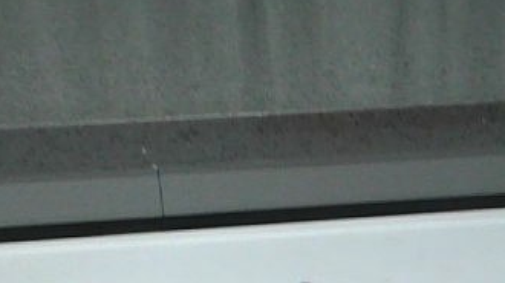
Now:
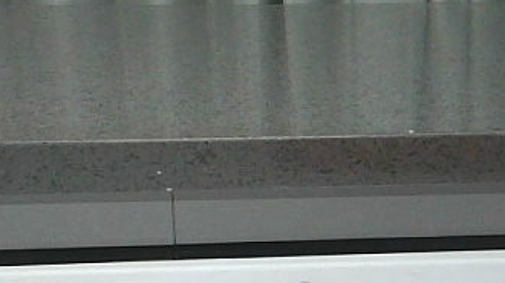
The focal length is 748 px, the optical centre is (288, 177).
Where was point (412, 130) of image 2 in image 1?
[387, 101]
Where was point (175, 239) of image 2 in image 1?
[163, 211]
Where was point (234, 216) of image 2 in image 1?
[219, 188]
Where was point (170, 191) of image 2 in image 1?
[156, 168]
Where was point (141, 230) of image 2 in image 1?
[130, 204]
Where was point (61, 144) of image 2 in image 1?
[48, 128]
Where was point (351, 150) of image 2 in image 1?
[329, 124]
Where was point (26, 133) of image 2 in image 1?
[12, 117]
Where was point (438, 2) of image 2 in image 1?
out of view
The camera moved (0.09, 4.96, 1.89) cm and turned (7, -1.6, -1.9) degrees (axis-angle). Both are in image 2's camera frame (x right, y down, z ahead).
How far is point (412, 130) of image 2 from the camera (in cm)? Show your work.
Match in image 1: (387, 101)
Lens distortion: small
With the camera's turn undone = (387, 101) rotated by (-7, 1.6, 1.9) degrees = (409, 196)
Disparity in y = 196 − 130 = 66 px
Pixels from centre = 196 − 177 = 19 px
Depth = (focal length × move down − pixels from centre × move ahead) ÷ disparity = (748 × 4.96 − 19 × 1.89) ÷ 66 = (3710.08 − 35.91) ÷ 66 = 3674.17 ÷ 66 = 55.7 cm
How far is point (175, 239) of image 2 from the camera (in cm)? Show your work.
Match in image 1: (163, 211)
Lens distortion: small
With the camera's turn undone = (163, 211) rotated by (-7, 1.6, 1.9) degrees = (180, 299)
Disparity in y = 299 − 239 = 60 px
Pixels from centre = 299 − 177 = 122 px
Depth = (focal length × move down − pixels from centre × move ahead) ÷ disparity = (748 × 4.96 − 122 × 1.89) ÷ 60 = (3710.08 − 230.58) ÷ 60 = 3479.5 ÷ 60 = 58.0 cm
